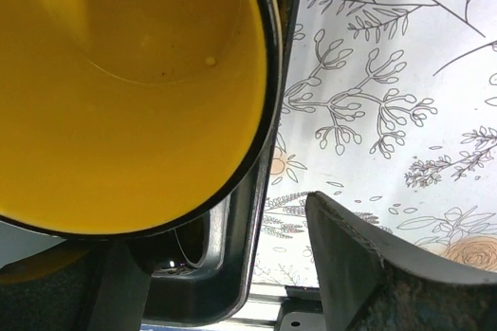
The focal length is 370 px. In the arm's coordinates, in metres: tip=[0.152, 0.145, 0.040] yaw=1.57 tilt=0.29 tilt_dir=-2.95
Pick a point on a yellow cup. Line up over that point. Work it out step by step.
Yellow cup: at (101, 64)
Where the gripper would land: (239, 151)
Gap right in the image ≈ -0.051 m
Gap up in the image ≈ 0.049 m
Image right, in the arm's axes = (cos(yaw), sin(yaw)) = (cos(1.57), sin(1.57)) = (0.001, 1.000)
Image up, in the arm's axes = (-sin(yaw), cos(yaw)) = (-1.000, 0.001)
Move = gap right · image right + gap up · image up = -0.051 · (0.001, 1.000) + 0.049 · (-1.000, 0.001) = (-0.049, -0.051) m
Target = tip + move = (0.152, 0.145) + (-0.049, -0.051) = (0.103, 0.094) m
Distance to move = √((-0.049)² + (-0.051)²) = 0.071 m
Lined up already (within 0.02 m)? 0.071 ≥ 0.02, so no
